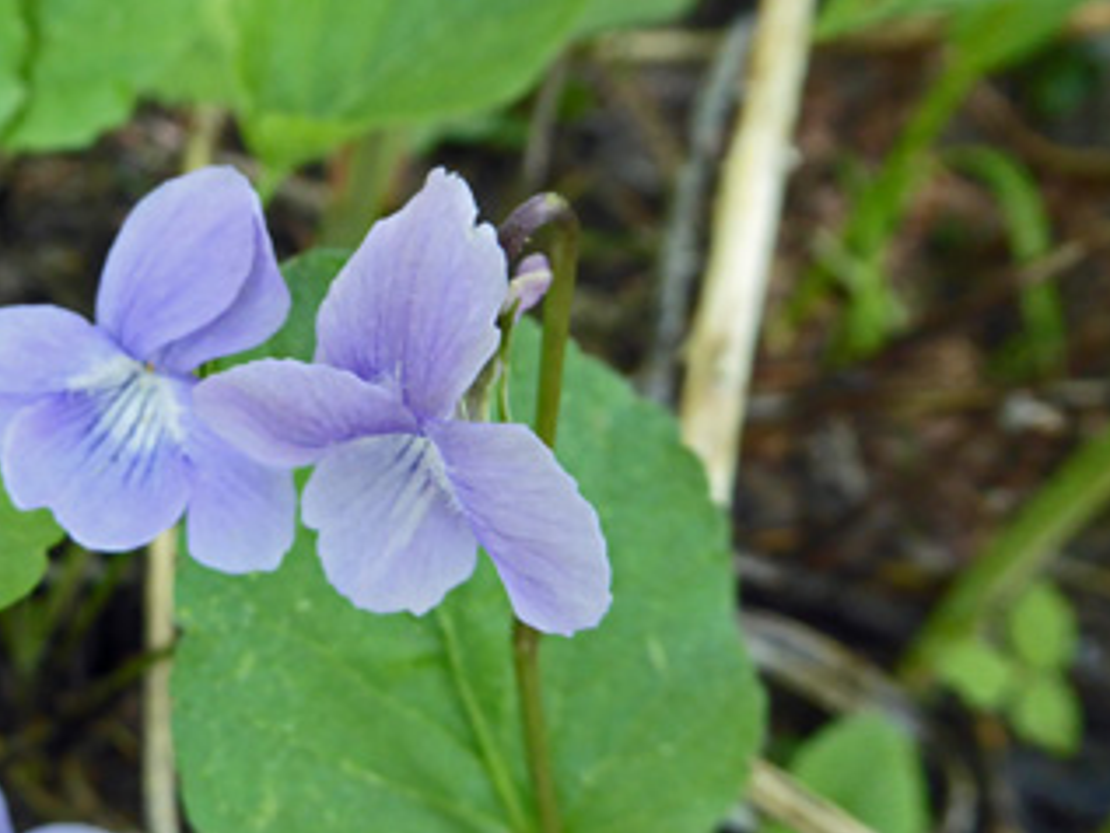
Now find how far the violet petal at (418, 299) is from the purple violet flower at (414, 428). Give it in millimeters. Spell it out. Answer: seven millimetres
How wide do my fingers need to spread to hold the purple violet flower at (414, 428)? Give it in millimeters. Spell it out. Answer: twenty millimetres
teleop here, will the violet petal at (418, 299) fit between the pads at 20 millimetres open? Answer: yep
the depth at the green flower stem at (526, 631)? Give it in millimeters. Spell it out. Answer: one hundred twenty-four millimetres
